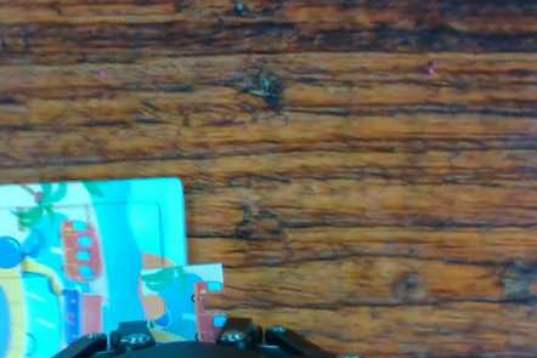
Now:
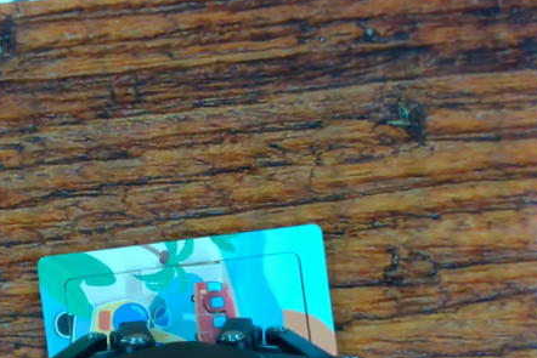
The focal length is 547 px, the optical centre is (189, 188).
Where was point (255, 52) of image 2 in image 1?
[136, 16]
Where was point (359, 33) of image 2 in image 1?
[230, 7]
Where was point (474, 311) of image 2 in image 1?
[313, 267]
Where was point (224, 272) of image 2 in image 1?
[90, 214]
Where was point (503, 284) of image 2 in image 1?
[341, 246]
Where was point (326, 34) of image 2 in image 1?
[201, 5]
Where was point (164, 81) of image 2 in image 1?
[51, 36]
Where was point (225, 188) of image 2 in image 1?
[101, 140]
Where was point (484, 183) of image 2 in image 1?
[330, 154]
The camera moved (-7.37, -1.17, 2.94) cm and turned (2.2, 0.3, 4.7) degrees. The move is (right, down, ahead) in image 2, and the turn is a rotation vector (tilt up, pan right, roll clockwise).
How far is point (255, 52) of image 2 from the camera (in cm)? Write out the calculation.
In image 1: (136, 16)
Lens distortion: small
Corrected for the turn = (136, 16) rotated by (-2.2, -0.3, -4.7) degrees = (121, 44)
Disparity in x = 121 - 255 = -134 px
Pixels from centre = 121 - 189 = -68 px
Depth = (focal length * move right - pixels from centre * move ahead) / disparity = (547 * (-7.37) - (-68) * 2.94) / (-134) = (-4031.39 - (-199.92)) / (-134) = -3831.47 / (-134) = 28.6 cm
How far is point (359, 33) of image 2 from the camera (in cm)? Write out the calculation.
In image 1: (230, 7)
Lens distortion: small
Corrected for the turn = (230, 7) rotated by (-2.2, -0.3, -4.7) degrees = (213, 27)
Disparity in x = 213 - 359 = -146 px
Pixels from centre = 213 - 189 = 24 px
Depth = (focal length * move right - pixels from centre * move ahead) / disparity = (547 * (-7.37) - 24 * 2.94) / (-146) = (-4031.39 - 70.56) / (-146) = -4101.95 / (-146) = 28.1 cm
